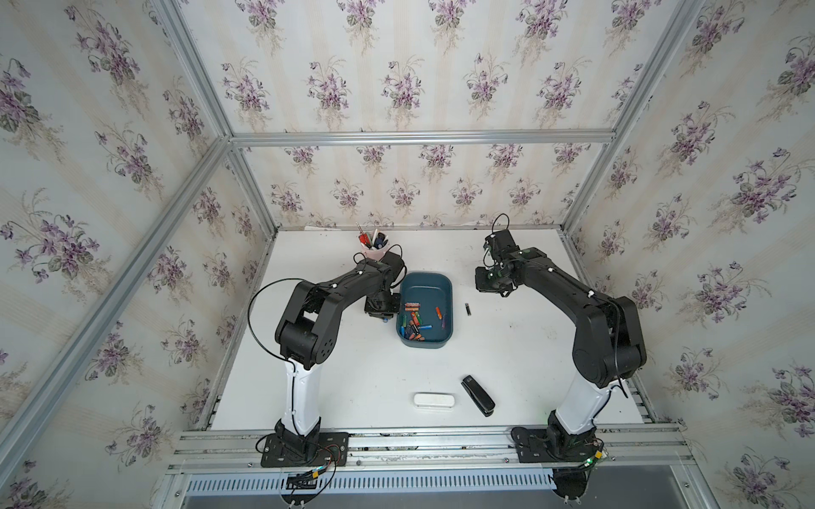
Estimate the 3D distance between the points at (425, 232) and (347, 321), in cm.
47.9
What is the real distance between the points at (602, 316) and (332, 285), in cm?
46.0
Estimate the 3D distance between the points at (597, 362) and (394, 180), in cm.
85.0
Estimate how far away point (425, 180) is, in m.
1.117
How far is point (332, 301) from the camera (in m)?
0.541
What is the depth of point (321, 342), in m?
0.528
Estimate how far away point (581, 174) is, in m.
1.092
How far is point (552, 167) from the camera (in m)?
1.087
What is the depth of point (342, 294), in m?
0.574
